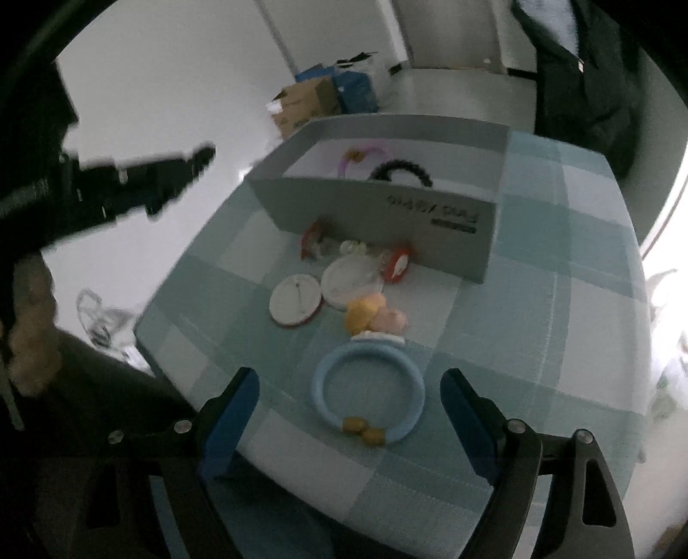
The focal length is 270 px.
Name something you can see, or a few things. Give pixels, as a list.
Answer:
- flat blue ring (369, 398)

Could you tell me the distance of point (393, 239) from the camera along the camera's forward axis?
159mm

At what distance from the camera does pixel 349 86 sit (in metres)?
0.978

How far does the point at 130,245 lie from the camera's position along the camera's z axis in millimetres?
710

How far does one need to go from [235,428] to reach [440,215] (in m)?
0.129

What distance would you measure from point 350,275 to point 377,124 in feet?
0.437

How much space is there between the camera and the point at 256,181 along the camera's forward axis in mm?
178

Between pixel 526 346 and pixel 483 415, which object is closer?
pixel 483 415

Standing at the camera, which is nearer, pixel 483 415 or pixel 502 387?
pixel 483 415

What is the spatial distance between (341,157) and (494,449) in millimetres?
238

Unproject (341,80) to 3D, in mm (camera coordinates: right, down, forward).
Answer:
(-45, -1036, 943)

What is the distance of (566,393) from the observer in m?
0.098

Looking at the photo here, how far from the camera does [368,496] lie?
0.105 meters

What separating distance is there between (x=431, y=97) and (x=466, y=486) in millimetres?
1789

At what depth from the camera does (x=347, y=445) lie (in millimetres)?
123

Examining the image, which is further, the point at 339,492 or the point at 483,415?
the point at 339,492

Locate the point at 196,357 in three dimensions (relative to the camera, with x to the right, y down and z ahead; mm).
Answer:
(-124, 47, 184)

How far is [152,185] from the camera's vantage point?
96mm
